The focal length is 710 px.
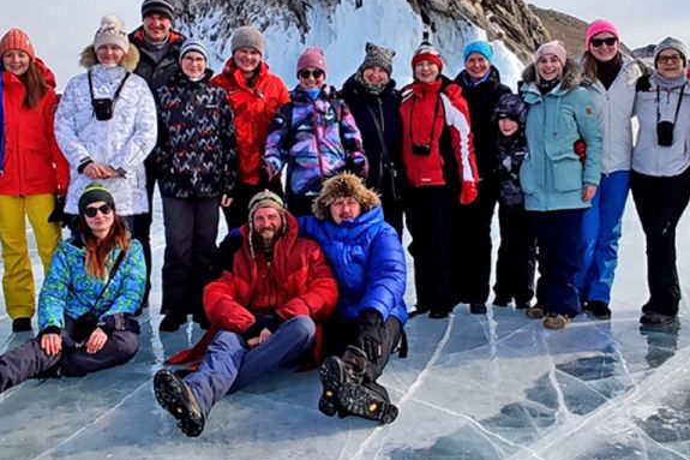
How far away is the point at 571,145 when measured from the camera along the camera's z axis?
4407mm

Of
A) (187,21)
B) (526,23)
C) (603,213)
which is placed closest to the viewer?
(603,213)

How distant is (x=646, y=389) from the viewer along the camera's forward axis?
11.8ft

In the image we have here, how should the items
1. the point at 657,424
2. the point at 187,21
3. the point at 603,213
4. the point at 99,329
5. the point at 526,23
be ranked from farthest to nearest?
the point at 187,21, the point at 526,23, the point at 603,213, the point at 99,329, the point at 657,424

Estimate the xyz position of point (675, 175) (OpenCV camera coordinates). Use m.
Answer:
(2.04, -0.34, 4.37)

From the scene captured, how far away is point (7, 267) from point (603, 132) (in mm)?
3892

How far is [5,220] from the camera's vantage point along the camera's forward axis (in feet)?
14.4

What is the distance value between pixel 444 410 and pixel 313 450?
0.72m

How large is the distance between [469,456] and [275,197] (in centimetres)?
163

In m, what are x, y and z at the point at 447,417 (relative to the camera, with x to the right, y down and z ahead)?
(0.47, 0.87, 3.33)

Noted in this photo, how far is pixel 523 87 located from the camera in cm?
463

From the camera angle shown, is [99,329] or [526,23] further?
[526,23]

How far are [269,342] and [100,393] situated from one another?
36.9 inches

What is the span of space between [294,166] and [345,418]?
170 cm

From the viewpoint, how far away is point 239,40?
4483mm

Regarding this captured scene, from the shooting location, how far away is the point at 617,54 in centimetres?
459

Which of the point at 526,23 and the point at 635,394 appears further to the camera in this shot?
the point at 526,23

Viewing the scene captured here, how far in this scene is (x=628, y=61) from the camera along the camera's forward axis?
4.56 m

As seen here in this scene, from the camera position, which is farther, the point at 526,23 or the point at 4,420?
the point at 526,23

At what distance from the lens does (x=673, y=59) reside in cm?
427

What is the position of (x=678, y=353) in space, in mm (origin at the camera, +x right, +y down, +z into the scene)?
(1905, 704, 4077)

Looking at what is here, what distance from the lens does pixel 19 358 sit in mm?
3546

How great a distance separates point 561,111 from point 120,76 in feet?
8.90
